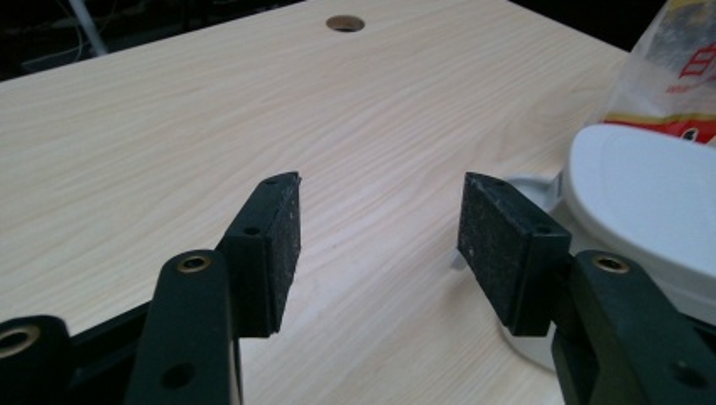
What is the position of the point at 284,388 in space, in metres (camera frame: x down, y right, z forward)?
(0.098, -0.039, 0.193)

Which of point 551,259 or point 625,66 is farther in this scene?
point 625,66

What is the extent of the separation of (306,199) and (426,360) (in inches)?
5.43

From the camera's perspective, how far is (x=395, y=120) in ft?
1.123

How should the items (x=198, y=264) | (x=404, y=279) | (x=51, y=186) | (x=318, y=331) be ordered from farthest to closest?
(x=51, y=186), (x=404, y=279), (x=318, y=331), (x=198, y=264)

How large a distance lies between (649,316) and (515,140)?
300mm

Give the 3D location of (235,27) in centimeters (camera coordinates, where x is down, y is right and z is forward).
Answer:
(-21.2, -14.8, 44.0)

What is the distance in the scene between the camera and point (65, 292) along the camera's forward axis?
0.219 m

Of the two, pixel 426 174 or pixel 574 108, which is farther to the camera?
pixel 574 108

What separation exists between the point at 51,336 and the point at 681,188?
0.199 m

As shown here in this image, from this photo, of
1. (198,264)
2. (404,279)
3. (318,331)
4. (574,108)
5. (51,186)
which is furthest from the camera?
(574,108)

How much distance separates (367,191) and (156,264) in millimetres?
153

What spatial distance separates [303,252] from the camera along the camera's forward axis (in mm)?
246

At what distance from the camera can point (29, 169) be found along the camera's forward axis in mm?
279

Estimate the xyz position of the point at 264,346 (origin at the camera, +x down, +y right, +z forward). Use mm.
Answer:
(81, -53, 206)

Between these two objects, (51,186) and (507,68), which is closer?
(51,186)

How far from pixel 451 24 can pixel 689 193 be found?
40.6 centimetres

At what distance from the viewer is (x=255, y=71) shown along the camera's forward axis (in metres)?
0.381

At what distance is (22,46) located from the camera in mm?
1419

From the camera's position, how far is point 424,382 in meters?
0.199

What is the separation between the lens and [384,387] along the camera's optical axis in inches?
7.71

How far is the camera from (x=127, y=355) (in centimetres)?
6.6

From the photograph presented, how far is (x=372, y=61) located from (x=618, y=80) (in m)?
0.237
